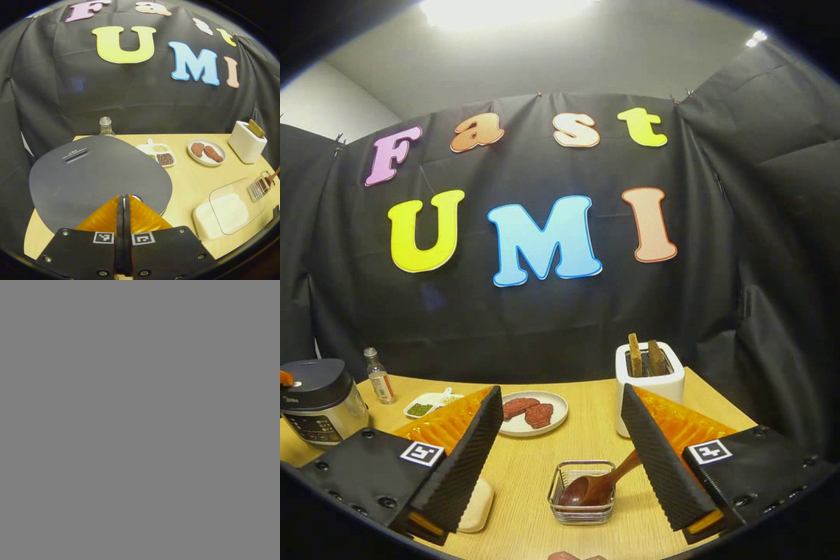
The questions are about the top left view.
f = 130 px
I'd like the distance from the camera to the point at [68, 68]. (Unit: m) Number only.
0.501

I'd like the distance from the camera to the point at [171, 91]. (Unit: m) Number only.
0.700

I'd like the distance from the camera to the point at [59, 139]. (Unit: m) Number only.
0.763

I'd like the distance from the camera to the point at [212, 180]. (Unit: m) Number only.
0.446

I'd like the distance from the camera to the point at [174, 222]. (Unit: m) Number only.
0.296

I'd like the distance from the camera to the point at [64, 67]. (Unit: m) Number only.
0.491

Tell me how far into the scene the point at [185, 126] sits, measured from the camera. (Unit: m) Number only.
0.886

